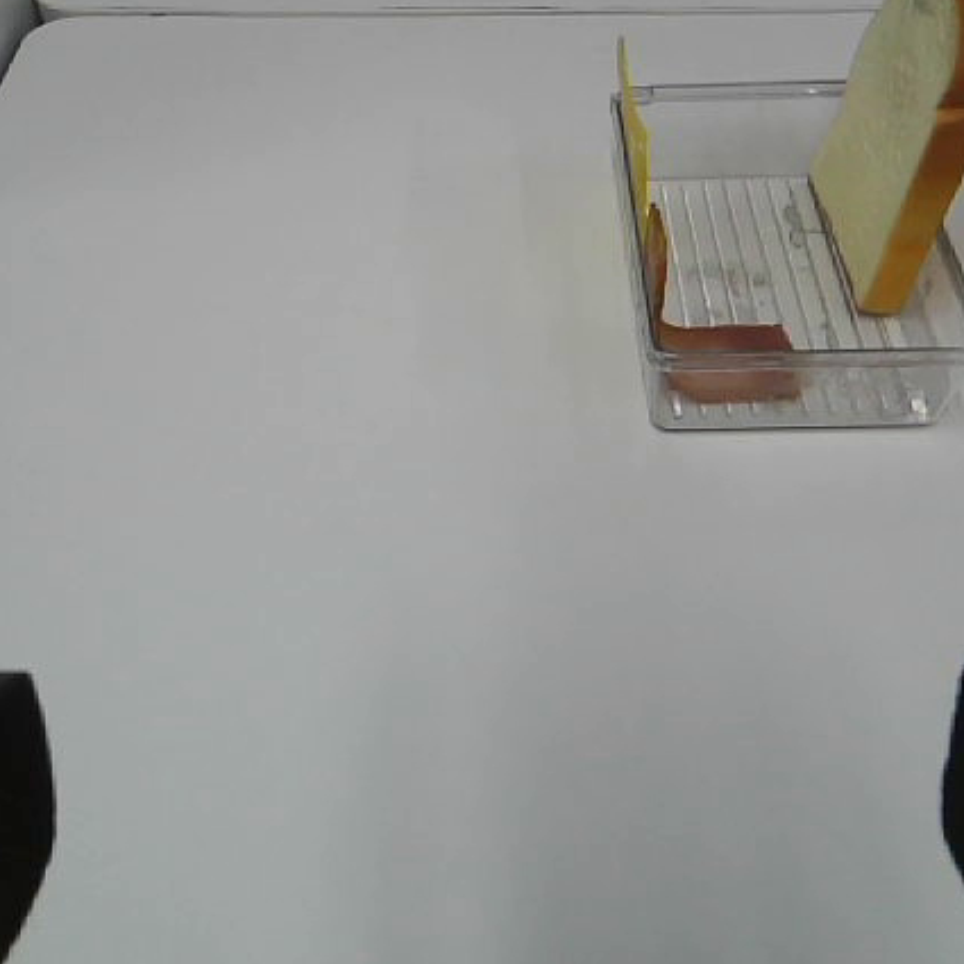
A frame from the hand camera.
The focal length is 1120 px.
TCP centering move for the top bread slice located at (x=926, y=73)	17.8 cm right, 5.3 cm up
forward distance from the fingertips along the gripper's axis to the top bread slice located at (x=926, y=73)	37.2 cm
